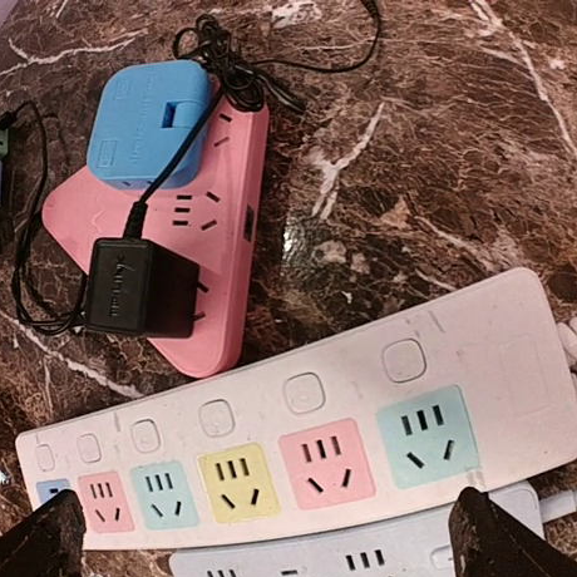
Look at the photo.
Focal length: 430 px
Prompt: Determine whether the blue adapter must move left or right to become horizontally centred in the image.
Response: right

Prompt: Which way does the plug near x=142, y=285 have to go in the picture to reach the blue adapter? Up or down?
Response: up

Prompt: Horizontally, is the gripper to the left or right of the plug in the frame?
Response: right

